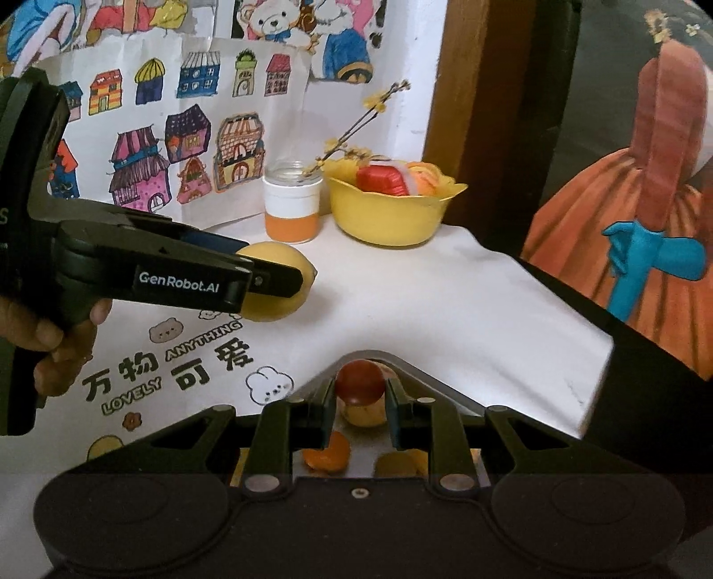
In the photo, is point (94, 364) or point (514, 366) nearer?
point (94, 364)

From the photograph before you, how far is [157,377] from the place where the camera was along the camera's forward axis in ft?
0.85

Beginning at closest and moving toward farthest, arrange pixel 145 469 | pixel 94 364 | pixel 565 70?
pixel 145 469 < pixel 94 364 < pixel 565 70

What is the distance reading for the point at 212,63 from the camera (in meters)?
0.29

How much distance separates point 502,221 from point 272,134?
1.825 feet

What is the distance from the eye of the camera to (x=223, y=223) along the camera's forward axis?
0.44 metres

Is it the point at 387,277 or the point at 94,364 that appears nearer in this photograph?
the point at 94,364

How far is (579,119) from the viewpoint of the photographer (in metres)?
0.48

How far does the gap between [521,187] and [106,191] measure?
0.76 metres

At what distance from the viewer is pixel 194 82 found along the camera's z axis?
28.7 cm

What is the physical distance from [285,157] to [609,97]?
2.061 feet

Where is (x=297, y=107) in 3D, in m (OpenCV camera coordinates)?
(-0.090, -0.289, 0.415)

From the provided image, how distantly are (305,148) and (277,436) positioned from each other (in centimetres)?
48.4

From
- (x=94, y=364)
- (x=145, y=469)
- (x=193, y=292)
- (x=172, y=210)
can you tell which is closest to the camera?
(x=145, y=469)

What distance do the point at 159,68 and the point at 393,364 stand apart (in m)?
0.41

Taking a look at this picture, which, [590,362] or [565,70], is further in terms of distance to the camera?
[565,70]

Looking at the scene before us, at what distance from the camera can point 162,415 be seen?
232 mm

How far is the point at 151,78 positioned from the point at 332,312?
13.67 inches

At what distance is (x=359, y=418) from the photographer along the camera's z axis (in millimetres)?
240

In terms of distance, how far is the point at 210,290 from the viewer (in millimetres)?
125

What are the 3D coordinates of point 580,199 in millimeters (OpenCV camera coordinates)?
(462, -227, 561)

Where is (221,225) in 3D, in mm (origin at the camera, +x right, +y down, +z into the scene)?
(-200, -118, 442)

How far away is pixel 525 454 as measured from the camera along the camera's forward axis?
0.06 metres
